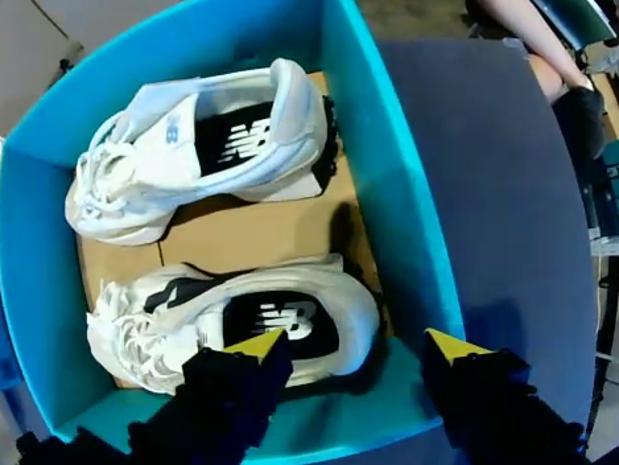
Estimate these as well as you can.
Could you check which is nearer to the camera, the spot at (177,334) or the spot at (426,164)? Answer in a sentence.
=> The spot at (177,334) is closer to the camera.
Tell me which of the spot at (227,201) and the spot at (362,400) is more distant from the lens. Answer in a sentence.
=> The spot at (227,201) is further.
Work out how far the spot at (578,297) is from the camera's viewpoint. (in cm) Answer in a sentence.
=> The depth is 23.7 centimeters.
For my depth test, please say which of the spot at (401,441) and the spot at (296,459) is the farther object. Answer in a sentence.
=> The spot at (401,441) is deeper.
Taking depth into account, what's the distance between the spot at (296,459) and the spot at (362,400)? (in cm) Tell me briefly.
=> 5.9 centimeters
